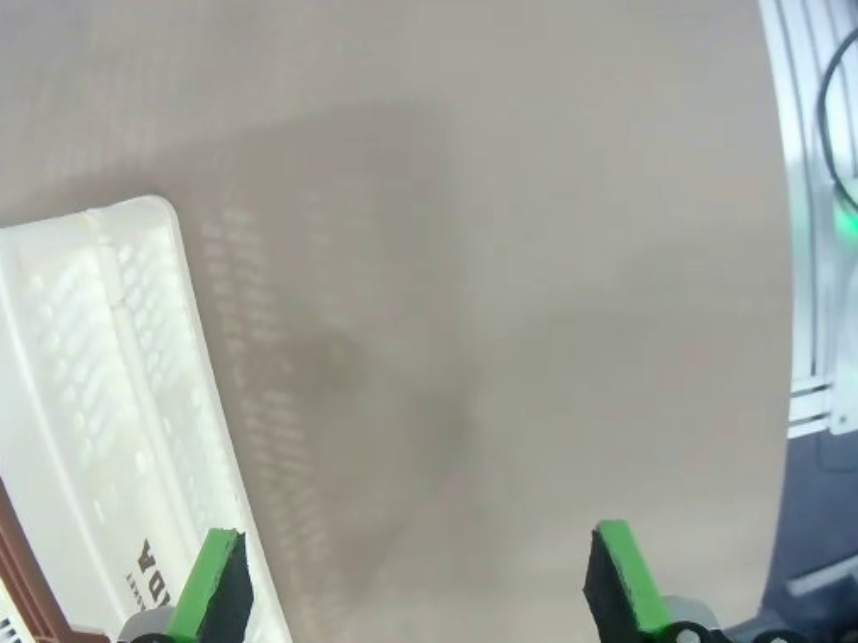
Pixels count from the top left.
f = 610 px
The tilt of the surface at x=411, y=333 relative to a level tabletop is 0 deg.
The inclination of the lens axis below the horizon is 76 deg.
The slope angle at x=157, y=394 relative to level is 86 deg.
